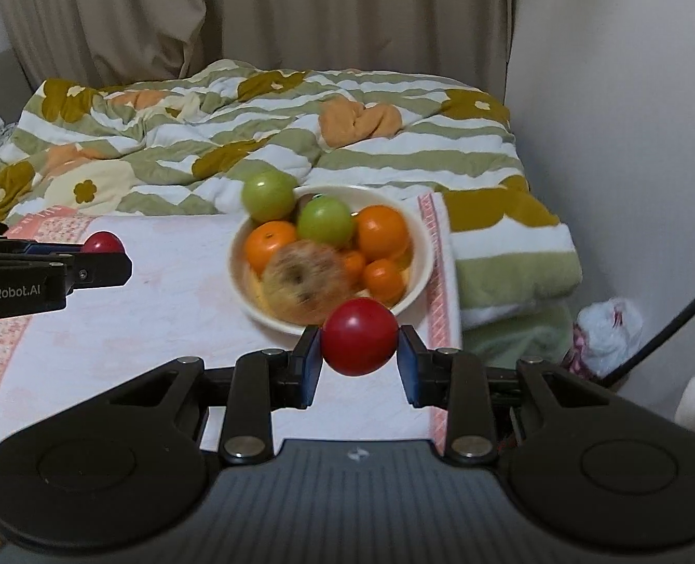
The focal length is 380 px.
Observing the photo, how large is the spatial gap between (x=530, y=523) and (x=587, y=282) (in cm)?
92.1

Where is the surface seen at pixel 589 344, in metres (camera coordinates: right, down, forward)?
(0.450, 0.129, 0.621)

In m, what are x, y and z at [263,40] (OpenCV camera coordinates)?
(-0.331, -0.924, 1.264)

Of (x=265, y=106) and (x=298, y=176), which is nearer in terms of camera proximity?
(x=298, y=176)

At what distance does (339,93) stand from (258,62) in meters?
0.569

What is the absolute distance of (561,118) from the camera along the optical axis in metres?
0.836

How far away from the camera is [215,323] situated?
353 millimetres

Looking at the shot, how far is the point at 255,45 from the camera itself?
1.272 meters

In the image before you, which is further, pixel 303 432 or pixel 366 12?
pixel 366 12

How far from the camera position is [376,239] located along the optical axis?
36.0 centimetres

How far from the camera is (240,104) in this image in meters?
1.097

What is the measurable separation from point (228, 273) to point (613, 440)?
0.336 metres

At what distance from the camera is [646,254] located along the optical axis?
1.838ft

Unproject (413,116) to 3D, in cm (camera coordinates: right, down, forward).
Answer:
(17.5, -43.3, 94.4)

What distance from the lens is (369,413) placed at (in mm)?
293

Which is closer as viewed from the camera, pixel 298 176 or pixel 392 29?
pixel 298 176

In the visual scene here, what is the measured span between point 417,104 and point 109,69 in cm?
125.4

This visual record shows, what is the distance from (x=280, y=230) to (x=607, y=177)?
0.713 metres

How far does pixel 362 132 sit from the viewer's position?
0.908 m

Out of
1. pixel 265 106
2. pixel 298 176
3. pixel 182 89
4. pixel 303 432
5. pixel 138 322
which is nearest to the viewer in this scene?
pixel 303 432

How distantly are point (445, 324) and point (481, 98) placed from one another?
969 millimetres

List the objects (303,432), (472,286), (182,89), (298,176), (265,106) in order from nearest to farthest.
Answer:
1. (303,432)
2. (472,286)
3. (298,176)
4. (265,106)
5. (182,89)

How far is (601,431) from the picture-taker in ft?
0.182
